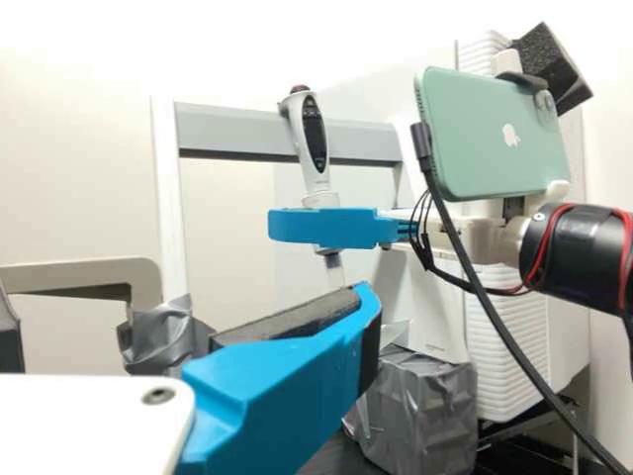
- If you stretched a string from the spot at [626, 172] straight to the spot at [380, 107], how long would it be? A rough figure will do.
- Looks like 388 mm.
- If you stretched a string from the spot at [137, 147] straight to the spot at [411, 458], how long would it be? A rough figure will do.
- Looks like 711 mm.
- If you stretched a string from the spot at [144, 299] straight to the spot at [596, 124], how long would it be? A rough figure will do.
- Looks like 690 mm.
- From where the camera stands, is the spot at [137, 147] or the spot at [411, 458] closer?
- Should be the spot at [411, 458].
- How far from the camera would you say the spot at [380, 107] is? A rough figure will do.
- It's roughly 560 mm from the lens.
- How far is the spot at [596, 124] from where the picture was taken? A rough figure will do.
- Somewhere near 669 mm.
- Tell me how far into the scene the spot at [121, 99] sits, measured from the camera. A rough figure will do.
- The camera is 824 mm from the spot at [121, 99].
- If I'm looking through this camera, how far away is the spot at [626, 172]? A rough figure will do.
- It's 640 mm away.
